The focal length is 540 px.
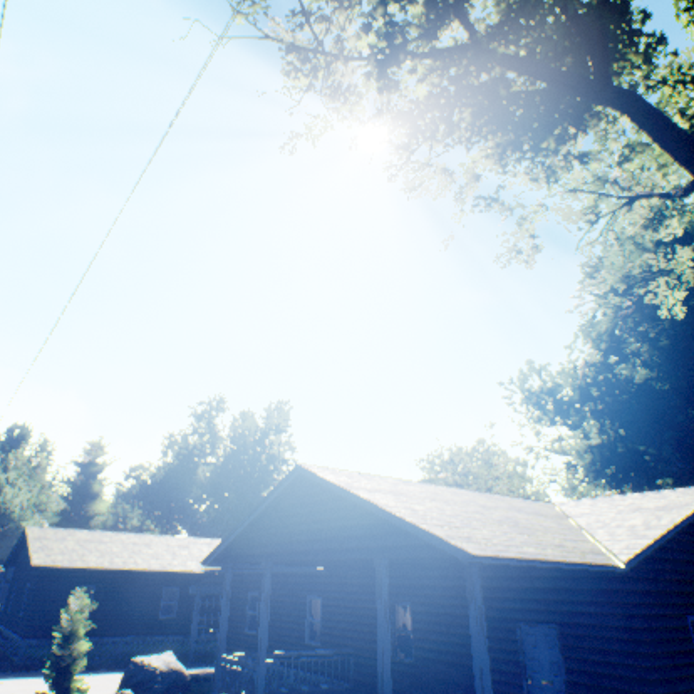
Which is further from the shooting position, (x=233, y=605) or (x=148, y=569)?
(x=148, y=569)

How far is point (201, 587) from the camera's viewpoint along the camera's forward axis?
31074 mm

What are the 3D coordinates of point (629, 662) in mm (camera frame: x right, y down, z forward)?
(5946, 6604, 12442)

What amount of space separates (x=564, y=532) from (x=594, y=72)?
34.9ft

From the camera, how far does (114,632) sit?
31382mm

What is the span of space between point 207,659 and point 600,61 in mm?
33725

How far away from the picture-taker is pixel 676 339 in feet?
95.0

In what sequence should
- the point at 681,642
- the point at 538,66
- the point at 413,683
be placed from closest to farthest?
the point at 538,66 → the point at 681,642 → the point at 413,683

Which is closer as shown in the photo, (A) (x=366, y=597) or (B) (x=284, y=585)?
(A) (x=366, y=597)

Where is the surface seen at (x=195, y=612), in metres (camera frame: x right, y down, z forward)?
(-8.39, 14.29, 30.51)

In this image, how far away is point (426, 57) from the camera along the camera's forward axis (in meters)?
11.3

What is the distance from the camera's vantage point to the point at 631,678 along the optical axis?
40.6ft

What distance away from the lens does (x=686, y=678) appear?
12.8 meters

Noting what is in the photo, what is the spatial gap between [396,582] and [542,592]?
5.47 metres

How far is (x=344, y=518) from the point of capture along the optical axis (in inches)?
522

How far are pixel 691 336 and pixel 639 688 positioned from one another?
19.8m

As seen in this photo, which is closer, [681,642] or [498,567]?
[681,642]

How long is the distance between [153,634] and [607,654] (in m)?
27.9

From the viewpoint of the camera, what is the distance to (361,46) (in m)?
11.1

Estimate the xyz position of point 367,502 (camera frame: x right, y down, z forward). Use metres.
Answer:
(0.40, 3.20, 11.75)

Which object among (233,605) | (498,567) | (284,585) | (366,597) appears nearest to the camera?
(498,567)

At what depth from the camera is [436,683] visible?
1634 cm

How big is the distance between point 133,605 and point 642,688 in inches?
1124
